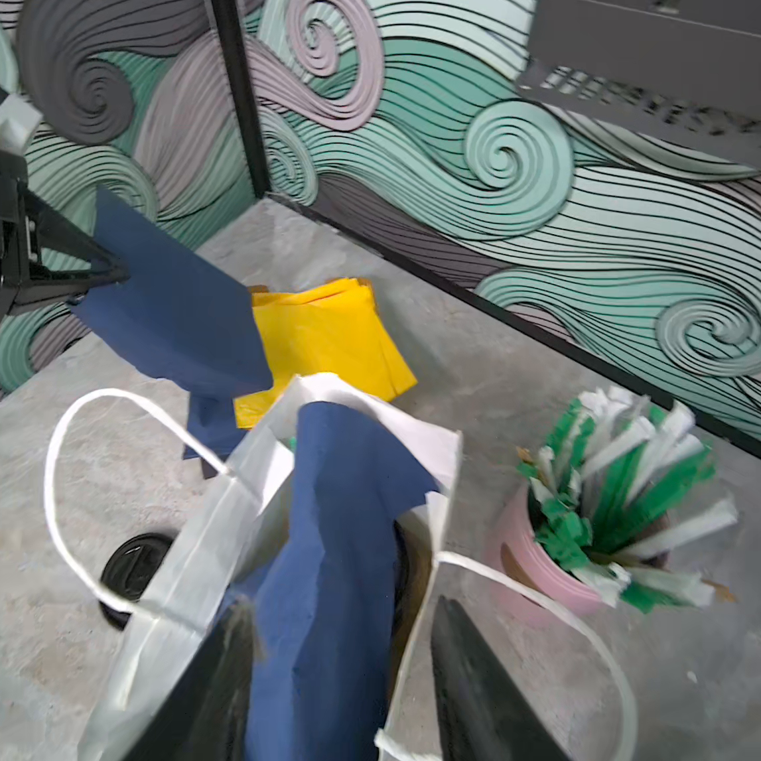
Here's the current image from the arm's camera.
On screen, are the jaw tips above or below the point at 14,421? below
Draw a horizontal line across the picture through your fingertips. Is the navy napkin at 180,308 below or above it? above
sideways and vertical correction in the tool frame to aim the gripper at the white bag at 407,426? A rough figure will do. right by 4cm and down by 6cm
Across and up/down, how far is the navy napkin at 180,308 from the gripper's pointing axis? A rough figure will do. left by 13cm and down by 4cm
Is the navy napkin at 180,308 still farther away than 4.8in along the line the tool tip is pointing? yes
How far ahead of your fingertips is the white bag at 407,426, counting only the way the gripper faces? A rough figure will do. about 16cm
